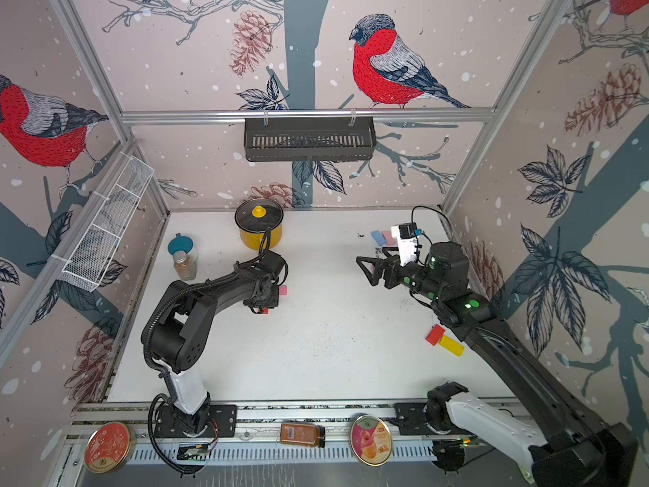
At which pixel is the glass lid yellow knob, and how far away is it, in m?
(254, 215), 1.035 m
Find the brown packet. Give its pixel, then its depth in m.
(300, 433), 0.693 m
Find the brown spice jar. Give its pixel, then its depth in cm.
(185, 263), 96.4 cm
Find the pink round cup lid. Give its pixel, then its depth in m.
(371, 438), 0.692 m
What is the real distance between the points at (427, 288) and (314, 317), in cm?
41.1
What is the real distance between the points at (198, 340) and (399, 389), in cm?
60.3
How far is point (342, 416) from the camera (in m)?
0.770
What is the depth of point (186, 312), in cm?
53.8
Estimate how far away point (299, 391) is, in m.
0.802
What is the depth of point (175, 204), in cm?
125.6
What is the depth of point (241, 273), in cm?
66.7
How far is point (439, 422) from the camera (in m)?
0.667
